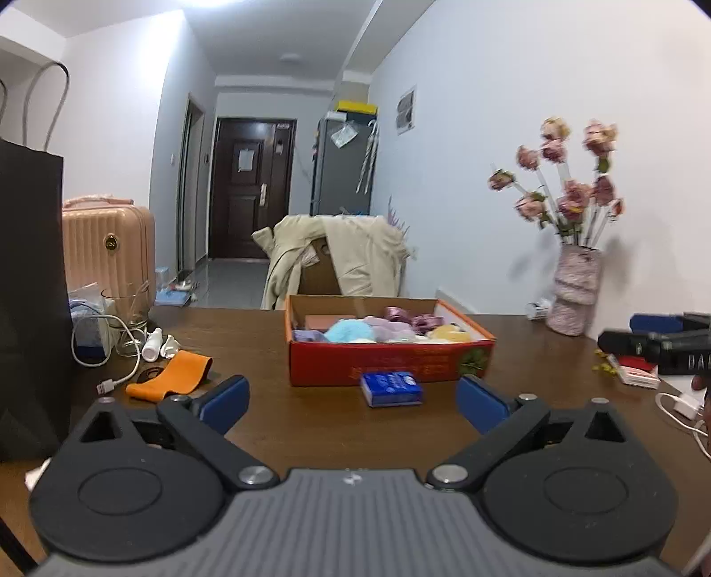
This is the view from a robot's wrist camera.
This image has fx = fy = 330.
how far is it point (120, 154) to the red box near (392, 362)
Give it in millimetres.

about 2858 millimetres

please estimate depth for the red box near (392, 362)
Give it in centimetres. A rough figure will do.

about 47 centimetres

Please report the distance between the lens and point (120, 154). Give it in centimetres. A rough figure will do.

about 209 centimetres

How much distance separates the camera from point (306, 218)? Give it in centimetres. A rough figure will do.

about 126 centimetres

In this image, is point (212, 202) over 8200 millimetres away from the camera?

nope

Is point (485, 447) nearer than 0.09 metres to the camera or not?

yep

